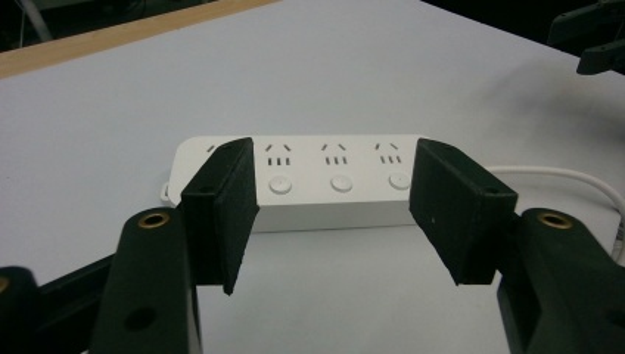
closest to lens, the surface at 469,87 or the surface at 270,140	The surface at 270,140.
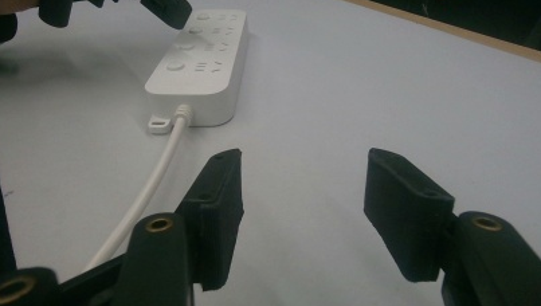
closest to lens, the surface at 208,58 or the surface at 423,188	The surface at 423,188.
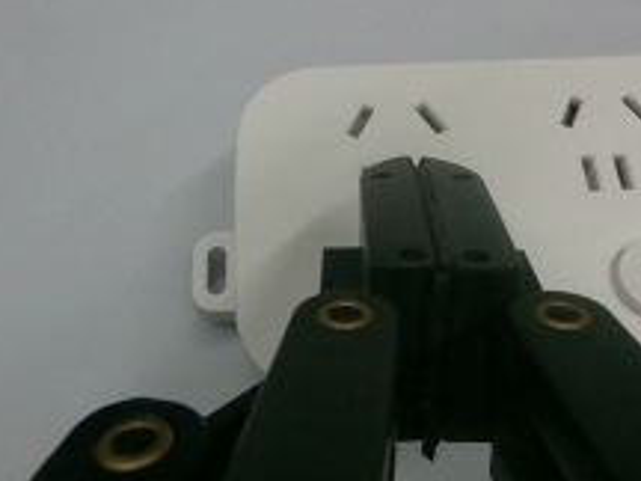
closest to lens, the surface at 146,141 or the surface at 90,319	The surface at 90,319.
